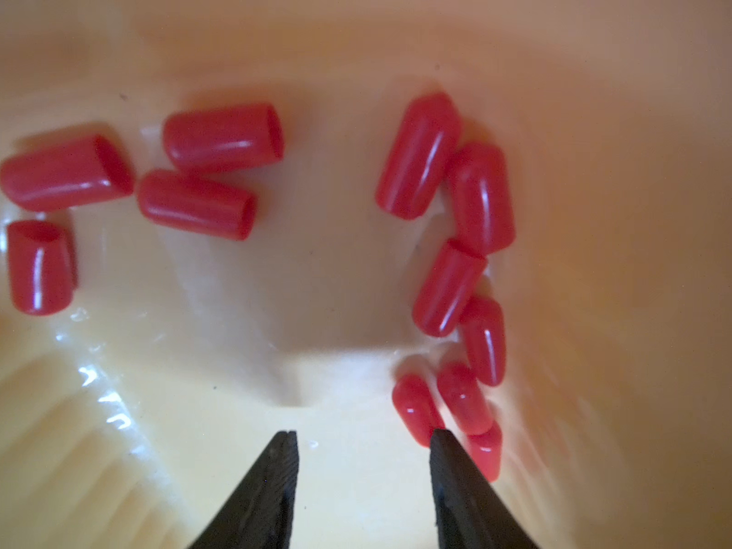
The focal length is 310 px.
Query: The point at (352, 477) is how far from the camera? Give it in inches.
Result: Close to 5.0 inches.
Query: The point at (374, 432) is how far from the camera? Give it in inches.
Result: Close to 4.5 inches.
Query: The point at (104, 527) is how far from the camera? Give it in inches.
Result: Close to 4.4 inches.
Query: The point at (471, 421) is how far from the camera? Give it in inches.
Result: Close to 4.1 inches.
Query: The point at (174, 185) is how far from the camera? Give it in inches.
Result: Close to 2.8 inches.
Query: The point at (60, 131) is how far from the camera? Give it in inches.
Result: Close to 2.7 inches.
